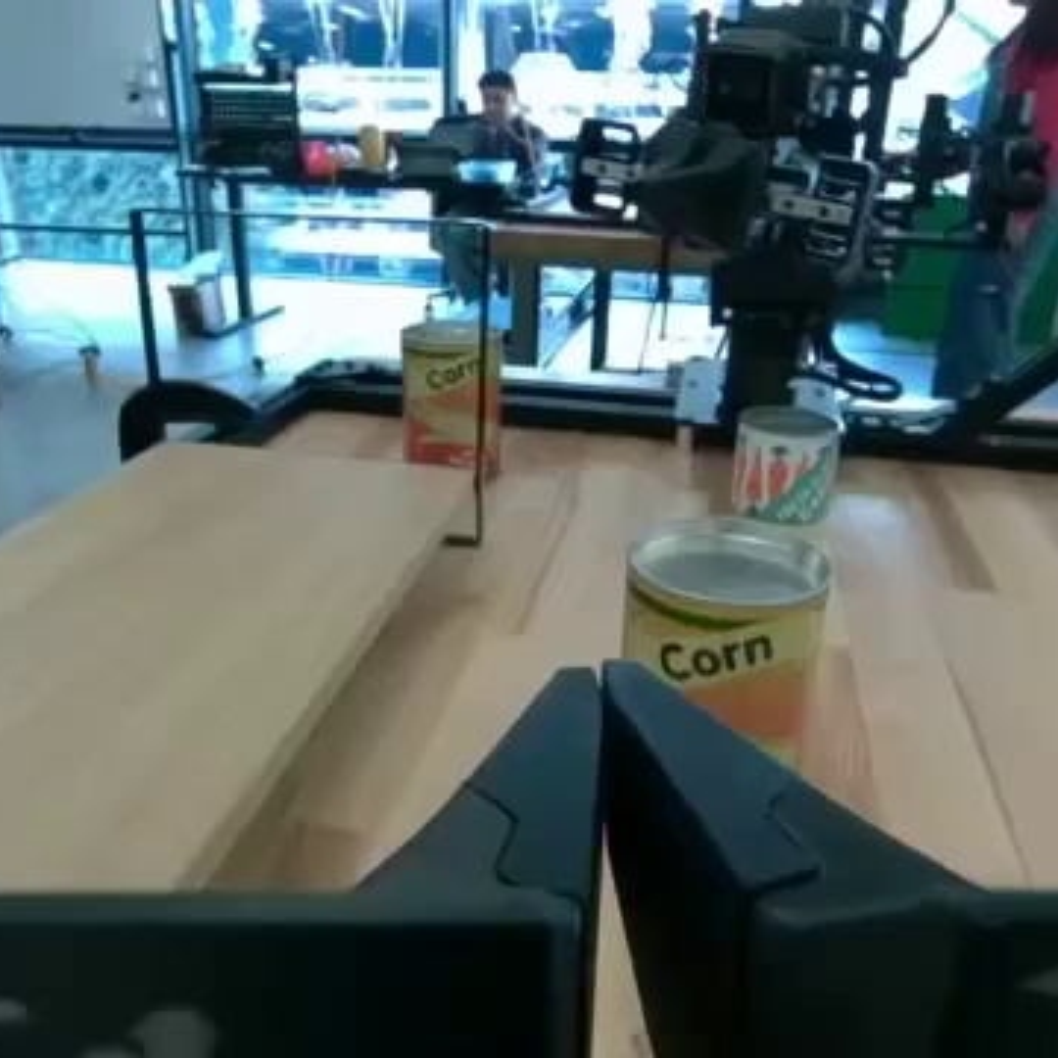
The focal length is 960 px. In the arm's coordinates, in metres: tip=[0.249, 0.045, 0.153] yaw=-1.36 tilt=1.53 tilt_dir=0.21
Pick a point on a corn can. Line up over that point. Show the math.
Corn can: at (730, 636)
Going straight down, the gripper lands: below the picture
Error right in the picture ≈ 0.056 m
Error up in the picture ≈ 0.152 m
Picture right, in the arm's axes = (cos(yaw), sin(yaw)) = (cos(-1.36), sin(-1.36)) = (0.209, -0.978)
Picture up, in the arm's axes = (-sin(yaw), cos(yaw)) = (0.978, 0.209)
Move = error right × picture right + error up × picture up = 0.056 × (0.209, -0.978) + 0.152 × (0.978, 0.209) = (0.160, -0.023) m
New position = tip + move = (0.249, 0.045) + (0.160, -0.023) = (0.409, 0.022) m
Distance to move = √(0.160² + (-0.023)²) = 0.162 m
Lined up before the move (within 0.02 m)? 0.162 ≥ 0.02, so no
